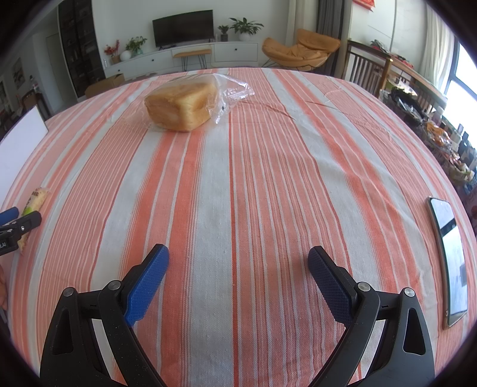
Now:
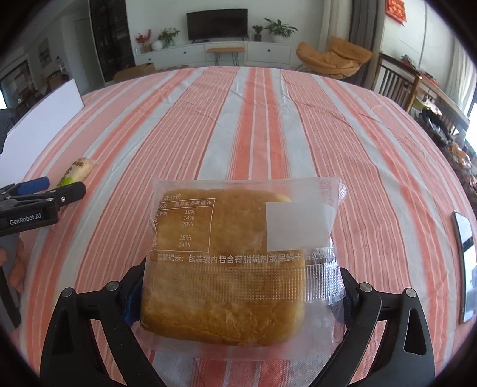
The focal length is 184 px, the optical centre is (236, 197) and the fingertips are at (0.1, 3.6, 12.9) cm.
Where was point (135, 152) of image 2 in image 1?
[76, 178]
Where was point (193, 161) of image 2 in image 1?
[114, 183]
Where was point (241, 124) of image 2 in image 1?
[164, 136]
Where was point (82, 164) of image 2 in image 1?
[38, 194]
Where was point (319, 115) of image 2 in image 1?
[253, 111]
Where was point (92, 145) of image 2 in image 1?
[48, 173]
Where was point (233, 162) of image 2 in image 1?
[147, 177]
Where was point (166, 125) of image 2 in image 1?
[103, 147]
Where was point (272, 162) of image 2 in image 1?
[183, 172]
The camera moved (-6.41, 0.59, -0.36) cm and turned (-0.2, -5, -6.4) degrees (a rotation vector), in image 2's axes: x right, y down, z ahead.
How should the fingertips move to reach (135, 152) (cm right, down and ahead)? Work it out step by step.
Same point in image 1: (76, 178)
Lens distortion: too large to triangulate
Depth by eye ≈ 18.2 cm
Right of the camera ≈ -11.4 cm
Down from the camera ≈ -5.0 cm
Offset = (right, down, depth) - fingertips = (-11.4, -5.0, 18.2) - (0.1, 3.6, 12.9) = (-11.5, -8.6, 5.3) cm
Is that point where the fingertips would close? no
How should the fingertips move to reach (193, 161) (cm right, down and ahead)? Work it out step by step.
Same point in image 1: (114, 183)
Lens distortion: too large to triangulate
Depth by eye ≈ 16.9 cm
Right of the camera ≈ -4.1 cm
Down from the camera ≈ -3.4 cm
Offset = (right, down, depth) - fingertips = (-4.1, -3.4, 16.9) - (0.1, 3.6, 12.9) = (-4.2, -7.0, 4.0) cm
Is that point where the fingertips would close? no
